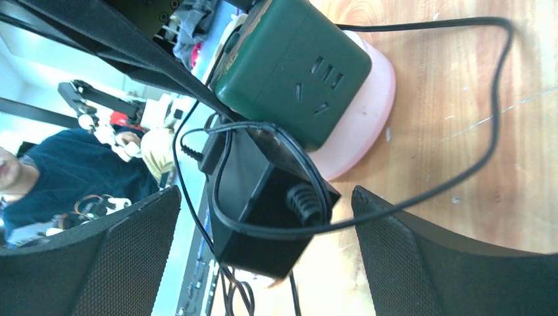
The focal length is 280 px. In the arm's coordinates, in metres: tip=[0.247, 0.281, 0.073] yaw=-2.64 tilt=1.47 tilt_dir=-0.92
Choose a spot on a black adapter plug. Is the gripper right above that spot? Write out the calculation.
Black adapter plug: pixel (264, 176)
Going straight down, the gripper lands at: (265, 193)
Gap right in the image: about 0.046 m
Gap up in the image: about -0.017 m, ignoring height (the point only appears above the landing spot because of the viewpoint)
Image right, in the arm's axes = (cos(yaw), sin(yaw)) = (cos(-2.64), sin(-2.64)) = (-0.877, -0.481)
Image up, in the arm's axes = (-sin(yaw), cos(yaw)) = (0.481, -0.877)
Move = gap right * image right + gap up * image up = 0.046 * (-0.877, -0.481) + (-0.017) * (0.481, -0.877) = (-0.049, -0.007) m
New position = tip + move = (0.247, 0.281) + (-0.049, -0.007) = (0.198, 0.274) m
Distance to move = sqrt((-0.049)^2 + (-0.007)^2) = 0.049 m
Lined up (within 0.02 m)? 0.049 >= 0.02, so no
